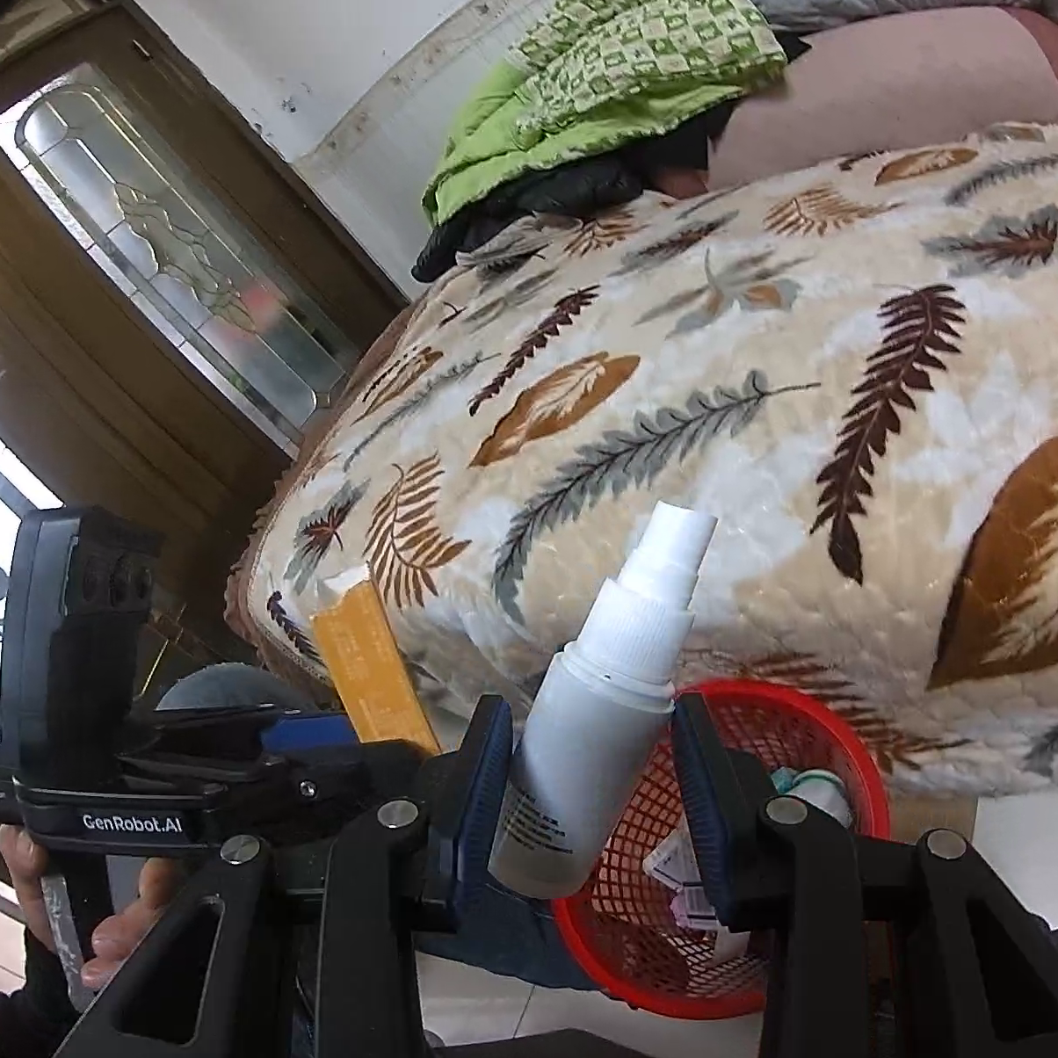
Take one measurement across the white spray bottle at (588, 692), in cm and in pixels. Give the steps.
Actual size ~ 2.9 cm
Endpoints: (545, 673), (665, 727)
Apparent size = sqrt((665 - 545)**2 + (727 - 673)**2) = 132 px
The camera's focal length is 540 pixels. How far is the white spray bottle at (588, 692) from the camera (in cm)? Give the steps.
Depth = focal length * actual size / apparent size = 540 * 2.9 / 132 = 11.9 cm
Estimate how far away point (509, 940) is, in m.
0.351
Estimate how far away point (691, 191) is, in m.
0.703
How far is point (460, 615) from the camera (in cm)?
38.8
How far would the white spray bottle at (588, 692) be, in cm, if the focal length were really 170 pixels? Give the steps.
Depth = focal length * actual size / apparent size = 170 * 2.9 / 132 = 3.7 cm
